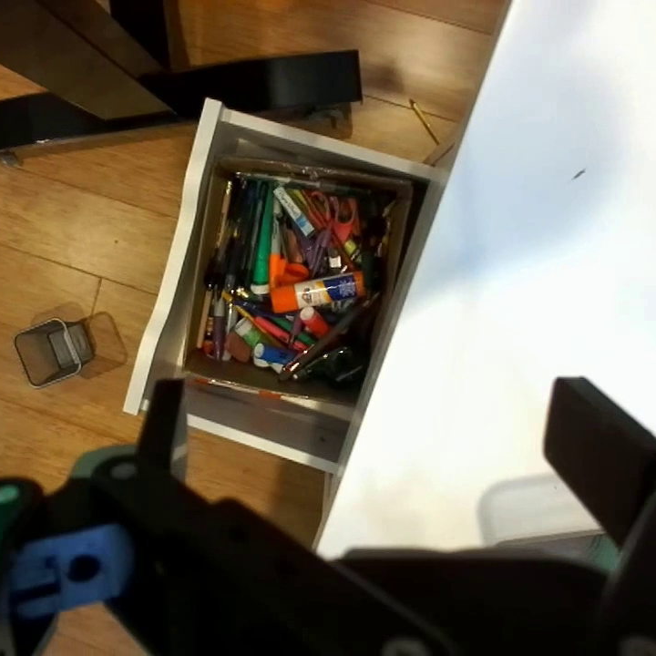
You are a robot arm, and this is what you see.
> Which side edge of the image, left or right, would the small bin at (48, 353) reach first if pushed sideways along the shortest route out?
Left.
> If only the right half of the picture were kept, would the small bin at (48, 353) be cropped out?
Yes.
